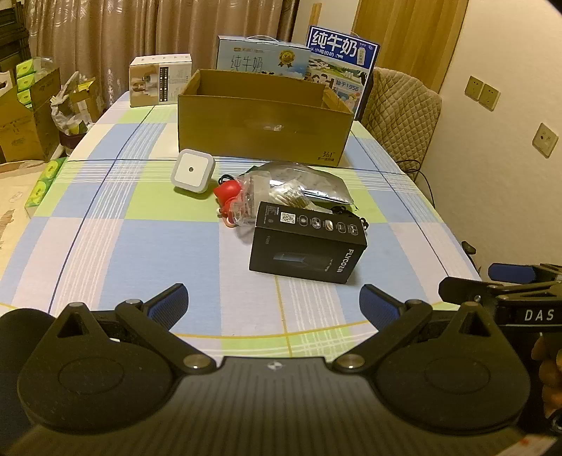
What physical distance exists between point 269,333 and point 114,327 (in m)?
0.24

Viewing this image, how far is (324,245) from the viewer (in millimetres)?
301

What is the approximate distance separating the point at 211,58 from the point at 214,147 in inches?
52.94

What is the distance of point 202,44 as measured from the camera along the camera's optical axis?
134.9 centimetres

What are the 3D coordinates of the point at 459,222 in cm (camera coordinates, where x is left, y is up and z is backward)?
(-81.5, 0.7, -95.7)

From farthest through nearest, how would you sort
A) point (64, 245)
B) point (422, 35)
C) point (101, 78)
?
point (101, 78)
point (422, 35)
point (64, 245)

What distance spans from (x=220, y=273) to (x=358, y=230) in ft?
0.61

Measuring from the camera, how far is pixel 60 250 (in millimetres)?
306

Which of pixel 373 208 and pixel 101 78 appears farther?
pixel 101 78

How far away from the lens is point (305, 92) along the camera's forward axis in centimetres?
65.8

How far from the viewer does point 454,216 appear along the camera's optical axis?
38.92 inches

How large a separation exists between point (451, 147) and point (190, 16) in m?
1.65

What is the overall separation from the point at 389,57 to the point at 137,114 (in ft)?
3.12

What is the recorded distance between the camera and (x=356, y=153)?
670mm

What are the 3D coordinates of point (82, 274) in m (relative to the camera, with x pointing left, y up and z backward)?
(0.274, -0.071, -0.291)

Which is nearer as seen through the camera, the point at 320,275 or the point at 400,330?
the point at 400,330

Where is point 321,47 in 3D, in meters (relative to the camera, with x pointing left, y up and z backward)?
(-0.153, 0.593, -0.727)

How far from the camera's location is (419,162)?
3.742 feet

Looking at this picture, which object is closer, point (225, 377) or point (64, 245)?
point (225, 377)

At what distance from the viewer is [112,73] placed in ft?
4.37

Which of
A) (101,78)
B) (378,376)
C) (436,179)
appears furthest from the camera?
(101,78)

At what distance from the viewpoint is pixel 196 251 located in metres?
0.36

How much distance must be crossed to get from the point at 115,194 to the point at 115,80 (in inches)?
63.01
